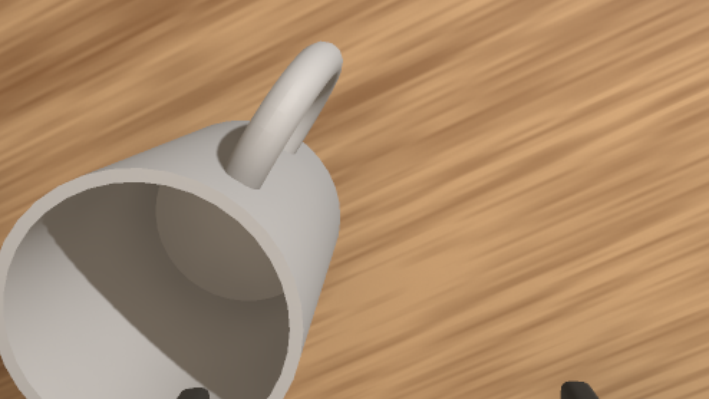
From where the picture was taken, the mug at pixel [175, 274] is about 23.2 centimeters away.
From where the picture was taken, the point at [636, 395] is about 24.0 centimeters away.
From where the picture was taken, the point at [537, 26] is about 21.2 centimeters away.
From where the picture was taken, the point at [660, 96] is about 21.4 centimeters away.
